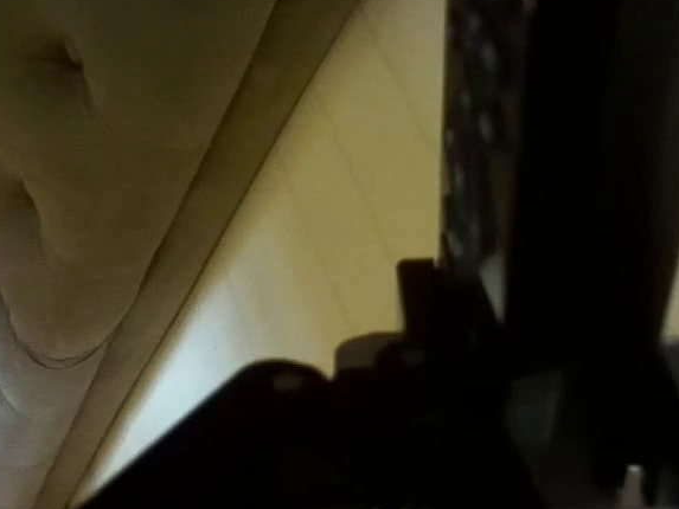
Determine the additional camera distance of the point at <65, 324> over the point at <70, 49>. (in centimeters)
20.2
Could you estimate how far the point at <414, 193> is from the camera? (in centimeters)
53.9
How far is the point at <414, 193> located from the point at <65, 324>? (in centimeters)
37.2
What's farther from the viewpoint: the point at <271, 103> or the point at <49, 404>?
point at <49, 404>
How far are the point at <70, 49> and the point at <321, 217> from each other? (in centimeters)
20.6
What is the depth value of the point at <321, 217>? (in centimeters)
63.3
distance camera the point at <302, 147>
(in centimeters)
63.0
